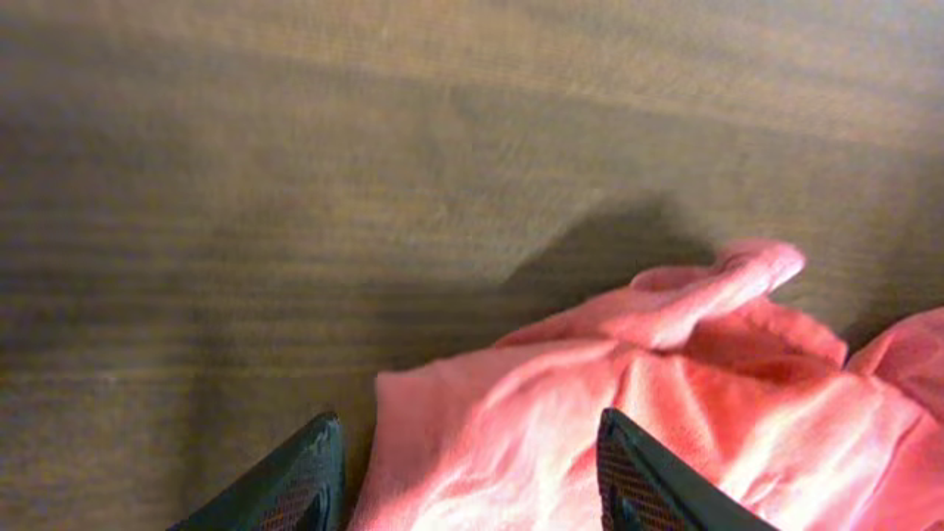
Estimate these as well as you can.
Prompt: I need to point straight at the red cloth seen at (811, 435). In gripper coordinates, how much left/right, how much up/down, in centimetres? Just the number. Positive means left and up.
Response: -12.3, -5.8

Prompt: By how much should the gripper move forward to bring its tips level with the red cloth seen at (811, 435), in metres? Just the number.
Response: 0.057

